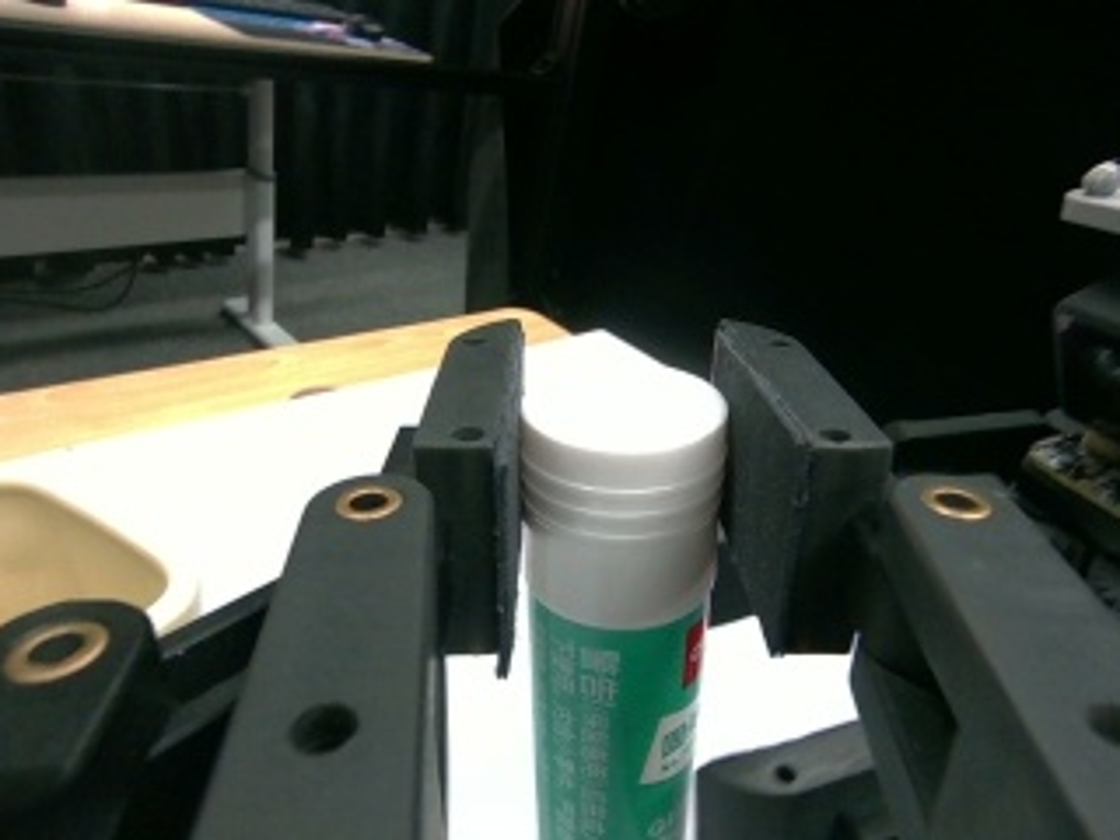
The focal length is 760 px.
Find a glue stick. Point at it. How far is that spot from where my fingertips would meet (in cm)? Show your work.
Where the fingertips would meet: pixel (635, 434), depth: about 11.2 cm
Glue stick: pixel (621, 439), depth: about 8.6 cm
Ahead = object depth - fingertip depth = 8.6 - 11.2 = -2.6 cm
Right of the fingertips: about -0.4 cm
Down from the fingertips: about 0.0 cm
Total distance = sqrt(ahead^2 + right^2 + down^2) = sqrt((-2.6)^2 + (-0.4)^2 + 0.0^2) = 2.6 cm
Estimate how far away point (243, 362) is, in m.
0.524
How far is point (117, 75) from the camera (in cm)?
178.7
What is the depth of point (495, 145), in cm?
149.9
